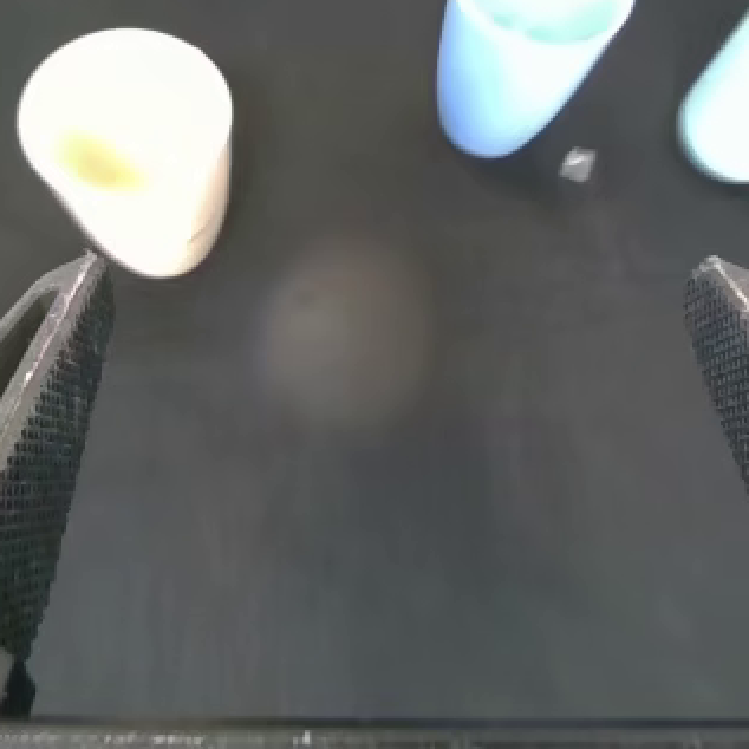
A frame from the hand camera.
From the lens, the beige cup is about 34.9 cm away.
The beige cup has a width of 7.7 cm.
